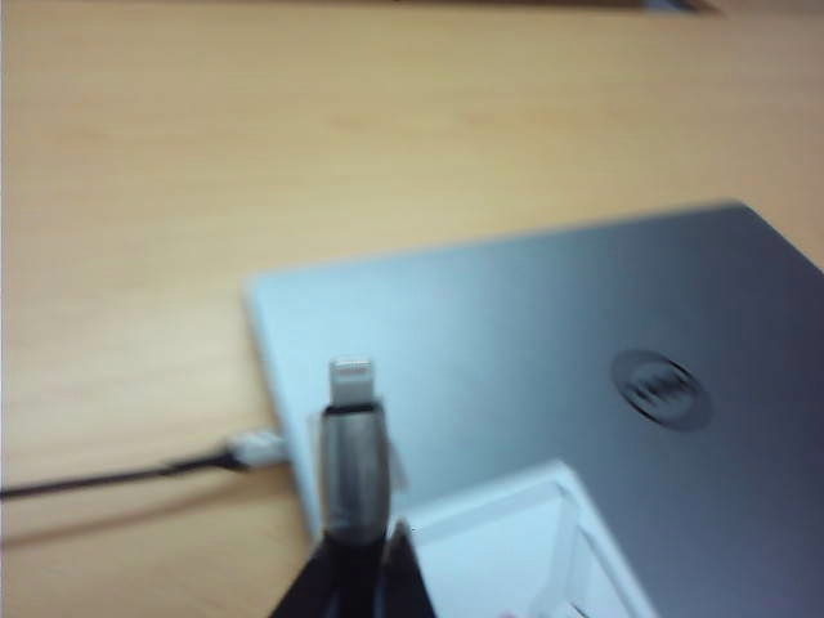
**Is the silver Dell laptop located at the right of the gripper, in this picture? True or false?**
true

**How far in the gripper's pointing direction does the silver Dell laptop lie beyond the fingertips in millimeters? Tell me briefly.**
Roughly 171 millimeters.

